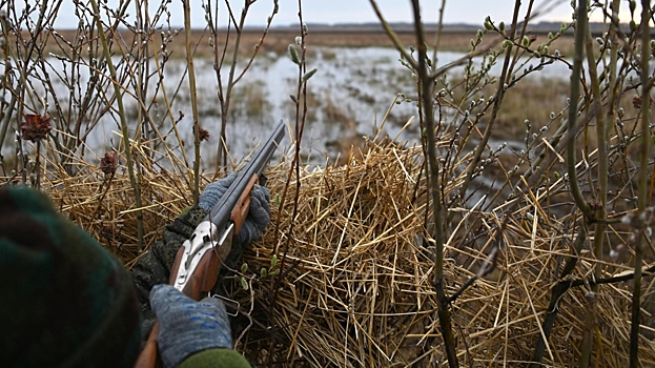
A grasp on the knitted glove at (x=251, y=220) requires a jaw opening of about 11.1 centimeters.
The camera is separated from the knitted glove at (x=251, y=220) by 122.3 centimeters.
